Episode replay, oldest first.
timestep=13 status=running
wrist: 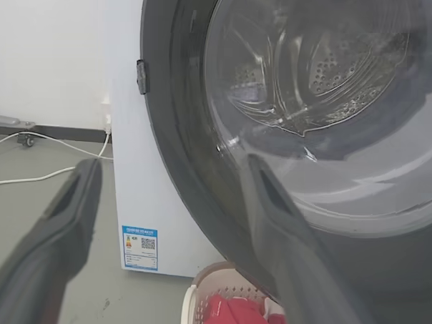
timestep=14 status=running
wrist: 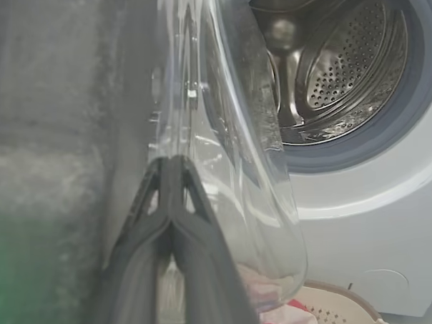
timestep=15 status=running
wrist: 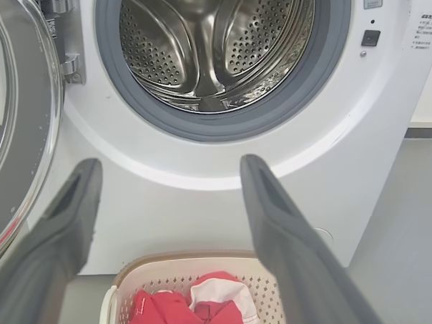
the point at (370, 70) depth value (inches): 20.4
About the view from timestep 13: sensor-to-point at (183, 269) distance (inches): 27.5
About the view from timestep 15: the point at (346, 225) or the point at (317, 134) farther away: point at (346, 225)
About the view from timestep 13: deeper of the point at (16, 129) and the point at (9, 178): point at (16, 129)
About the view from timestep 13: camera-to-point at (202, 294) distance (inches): 22.1
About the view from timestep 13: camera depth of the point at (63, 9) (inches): 38.7
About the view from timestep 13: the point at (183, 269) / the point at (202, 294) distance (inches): 5.6
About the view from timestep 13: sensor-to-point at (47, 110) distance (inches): 46.0
